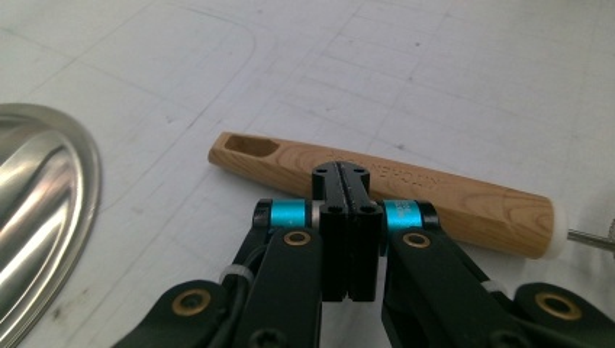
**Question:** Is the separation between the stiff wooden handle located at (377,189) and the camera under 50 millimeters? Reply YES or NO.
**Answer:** NO

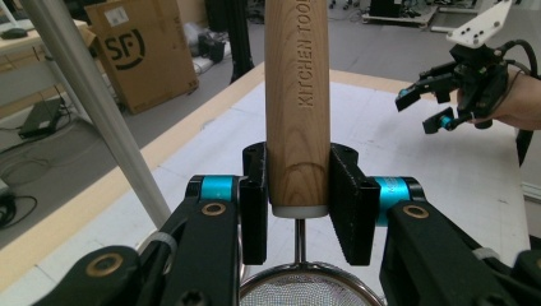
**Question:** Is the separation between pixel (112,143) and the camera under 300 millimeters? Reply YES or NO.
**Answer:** YES

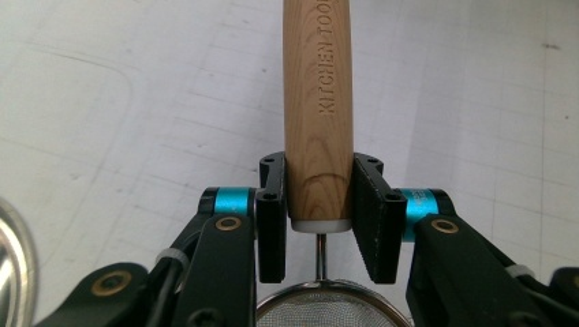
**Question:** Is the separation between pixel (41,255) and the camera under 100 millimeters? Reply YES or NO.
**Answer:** NO

